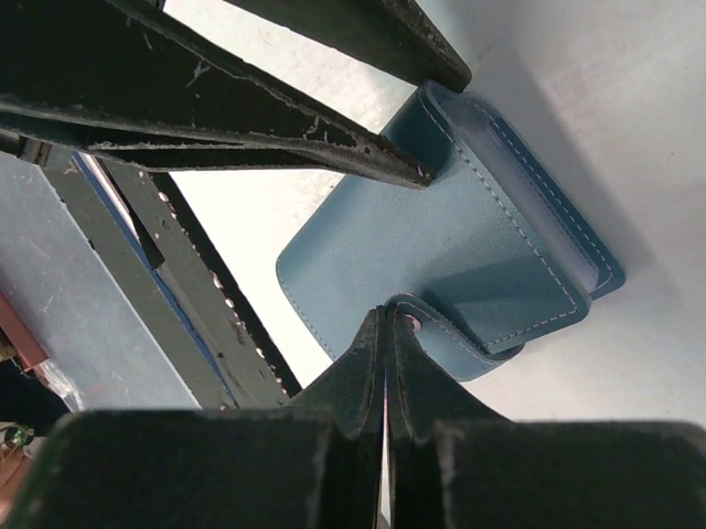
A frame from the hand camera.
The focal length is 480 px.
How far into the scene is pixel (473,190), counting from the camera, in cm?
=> I'd estimate 12.2 centimeters.
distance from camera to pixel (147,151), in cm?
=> Maybe 12.5 centimeters.
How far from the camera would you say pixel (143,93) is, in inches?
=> It's 2.9 inches away.
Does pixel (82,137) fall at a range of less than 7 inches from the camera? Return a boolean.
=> true
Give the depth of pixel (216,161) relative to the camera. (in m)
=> That's 0.128 meters.
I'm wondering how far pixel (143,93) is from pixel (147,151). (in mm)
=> My estimate is 56 millimeters.
